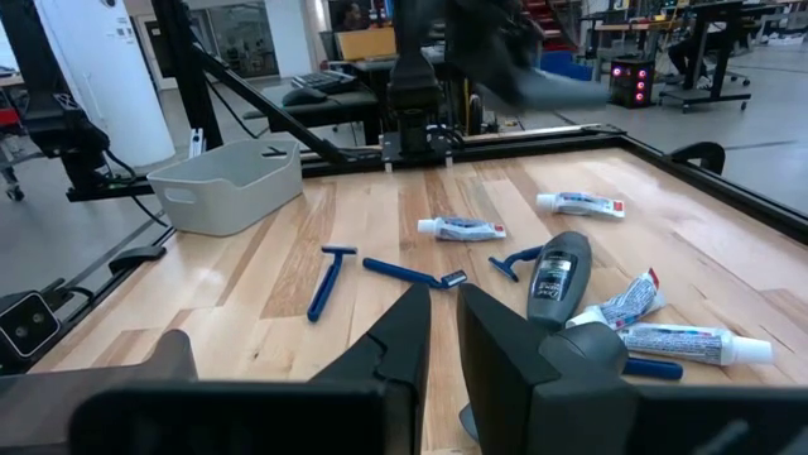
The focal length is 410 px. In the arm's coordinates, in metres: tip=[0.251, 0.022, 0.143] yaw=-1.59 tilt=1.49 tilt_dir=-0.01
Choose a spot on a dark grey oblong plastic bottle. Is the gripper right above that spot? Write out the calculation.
Dark grey oblong plastic bottle: pixel (562, 271)
Where the gripper would land: below the picture
Gap right in the picture ≈ 0.107 m
Gap up in the picture ≈ 0.198 m
Picture right, in the arm's axes = (cos(yaw), sin(yaw)) = (cos(-1.59), sin(-1.59)) = (-0.019, -1.000)
Picture up, in the arm's axes = (-sin(yaw), cos(yaw)) = (1.000, -0.019)
Move = gap right · picture right + gap up · picture up = 0.107 · (-0.019, -1.000) + 0.198 · (1.000, -0.019) = (0.196, -0.111) m
Target = tip + move = (0.251, 0.022) + (0.196, -0.111) = (0.447, -0.089) m
Length of the move = √(0.196² + (-0.111)²) = 0.225 m
Lined up (within 0.02 m)? 0.225 ≥ 0.02, so no
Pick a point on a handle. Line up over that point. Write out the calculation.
Handle: pixel (376, 266)
Where the gripper would land: below the picture
Gap right in the picture ≈ -0.056 m
Gap up in the picture ≈ 0.287 m
Picture right, in the arm's axes = (cos(yaw), sin(yaw)) = (cos(-1.59), sin(-1.59)) = (-0.019, -1.000)
Picture up, in the arm's axes = (-sin(yaw), cos(yaw)) = (1.000, -0.019)
Move = gap right · picture right + gap up · picture up = -0.056 · (-0.019, -1.000) + 0.287 · (1.000, -0.019) = (0.288, 0.051) m
Target = tip + move = (0.251, 0.022) + (0.288, 0.051) = (0.539, 0.073) m
Length of the move = √(0.288² + 0.051²) = 0.292 m
Already lined up (within 0.02 m)? 0.292 ≥ 0.02, so no
